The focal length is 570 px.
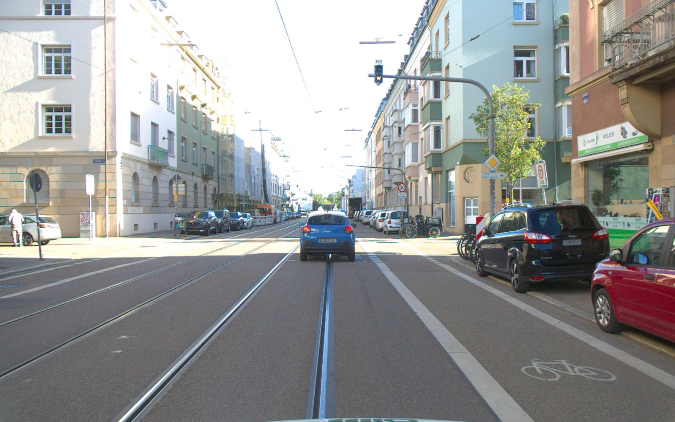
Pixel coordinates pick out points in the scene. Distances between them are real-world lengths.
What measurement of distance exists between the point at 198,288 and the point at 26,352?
5.03m

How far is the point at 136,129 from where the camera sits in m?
36.5

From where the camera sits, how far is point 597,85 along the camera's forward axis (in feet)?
53.6

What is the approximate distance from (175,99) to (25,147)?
549 inches

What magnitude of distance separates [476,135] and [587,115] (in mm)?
16088

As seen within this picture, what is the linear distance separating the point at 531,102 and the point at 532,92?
551 mm

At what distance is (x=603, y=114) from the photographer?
1600 centimetres

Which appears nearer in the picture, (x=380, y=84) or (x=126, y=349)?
(x=126, y=349)

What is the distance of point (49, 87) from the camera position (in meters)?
32.6

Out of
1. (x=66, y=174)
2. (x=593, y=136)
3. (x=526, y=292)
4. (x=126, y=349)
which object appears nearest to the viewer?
(x=126, y=349)

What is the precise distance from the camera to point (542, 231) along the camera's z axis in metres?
10.7

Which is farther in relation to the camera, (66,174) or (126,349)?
(66,174)

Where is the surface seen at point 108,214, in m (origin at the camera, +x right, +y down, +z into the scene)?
(-13.45, 0.39, 32.61)

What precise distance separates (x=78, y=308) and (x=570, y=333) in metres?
7.56

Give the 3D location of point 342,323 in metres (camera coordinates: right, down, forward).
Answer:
(-0.01, 1.53, 7.84)

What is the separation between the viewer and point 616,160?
52.5 ft

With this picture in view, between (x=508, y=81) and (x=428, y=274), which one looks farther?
(x=508, y=81)

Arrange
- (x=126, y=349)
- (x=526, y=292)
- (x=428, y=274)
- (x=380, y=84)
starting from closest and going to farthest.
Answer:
(x=126, y=349), (x=526, y=292), (x=428, y=274), (x=380, y=84)

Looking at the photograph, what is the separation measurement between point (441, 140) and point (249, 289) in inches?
1180

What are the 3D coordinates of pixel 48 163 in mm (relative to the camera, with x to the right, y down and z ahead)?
(-16913, -2425, 32580)

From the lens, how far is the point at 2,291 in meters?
11.9

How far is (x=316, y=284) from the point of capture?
1194cm

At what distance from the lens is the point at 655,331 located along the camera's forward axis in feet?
21.4
